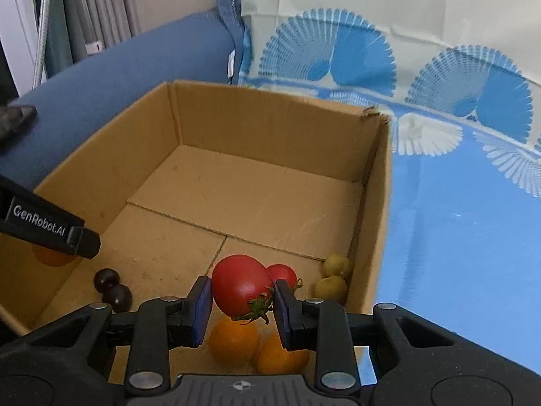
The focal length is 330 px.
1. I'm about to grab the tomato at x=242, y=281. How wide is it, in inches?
That'd be about 1.0 inches.
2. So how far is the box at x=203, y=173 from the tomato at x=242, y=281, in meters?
That's roughly 0.295 meters.
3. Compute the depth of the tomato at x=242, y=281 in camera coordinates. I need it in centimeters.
Looks like 12.8 centimeters.
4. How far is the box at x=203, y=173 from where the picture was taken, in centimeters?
Depth: 40.9 centimeters.
